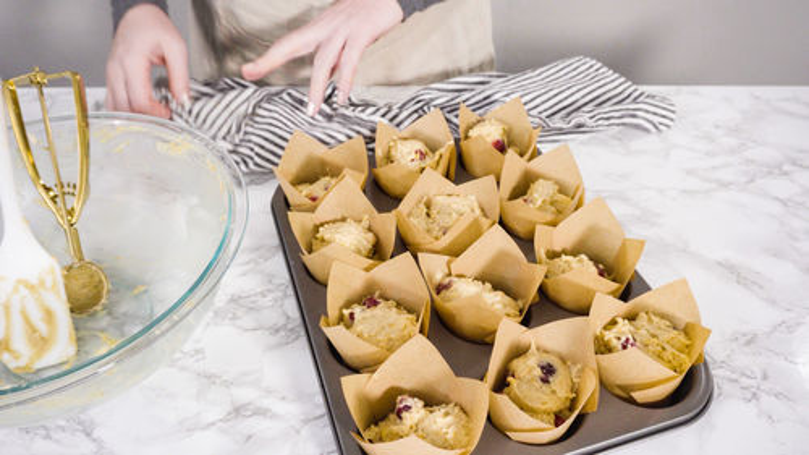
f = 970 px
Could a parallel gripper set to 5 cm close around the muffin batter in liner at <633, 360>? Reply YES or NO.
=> NO
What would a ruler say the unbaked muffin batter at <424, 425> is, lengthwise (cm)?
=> 6
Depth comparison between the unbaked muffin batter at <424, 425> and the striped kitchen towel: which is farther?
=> striped kitchen towel
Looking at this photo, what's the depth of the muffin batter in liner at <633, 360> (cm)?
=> 60
